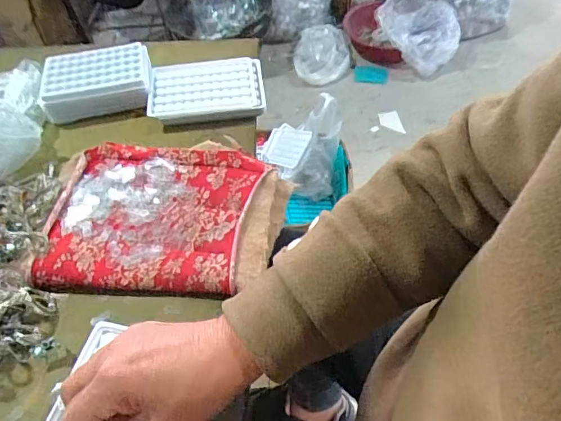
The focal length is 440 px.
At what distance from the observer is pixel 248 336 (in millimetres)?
276

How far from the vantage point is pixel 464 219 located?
0.949ft

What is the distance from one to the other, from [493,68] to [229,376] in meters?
1.739

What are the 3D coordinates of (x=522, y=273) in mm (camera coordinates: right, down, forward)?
(103, 27, 187)

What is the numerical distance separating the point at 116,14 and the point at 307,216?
1379 mm

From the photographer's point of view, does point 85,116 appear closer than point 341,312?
No

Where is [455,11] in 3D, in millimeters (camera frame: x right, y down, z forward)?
(640, -727, 1614)

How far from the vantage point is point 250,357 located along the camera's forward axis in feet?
0.900

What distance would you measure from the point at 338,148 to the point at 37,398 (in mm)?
818

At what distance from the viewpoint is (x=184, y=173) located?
0.456 metres

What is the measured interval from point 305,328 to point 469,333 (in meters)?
0.098

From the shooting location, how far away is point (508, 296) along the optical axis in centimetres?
19.3

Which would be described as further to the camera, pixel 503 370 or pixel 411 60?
pixel 411 60

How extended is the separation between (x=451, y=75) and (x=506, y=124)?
1.609 meters

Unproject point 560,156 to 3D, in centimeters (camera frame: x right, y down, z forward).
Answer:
(11.3, -2.2, 17.7)

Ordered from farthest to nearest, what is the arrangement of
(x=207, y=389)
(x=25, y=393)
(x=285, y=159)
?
(x=285, y=159)
(x=25, y=393)
(x=207, y=389)

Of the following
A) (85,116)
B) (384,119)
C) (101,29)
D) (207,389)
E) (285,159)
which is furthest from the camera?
(101,29)

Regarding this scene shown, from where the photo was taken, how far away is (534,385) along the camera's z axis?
0.179 meters

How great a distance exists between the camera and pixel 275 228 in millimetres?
433

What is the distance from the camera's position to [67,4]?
5.452 feet

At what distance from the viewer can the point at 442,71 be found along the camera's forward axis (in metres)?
1.697

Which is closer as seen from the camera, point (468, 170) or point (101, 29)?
point (468, 170)

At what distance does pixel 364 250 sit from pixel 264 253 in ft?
0.440
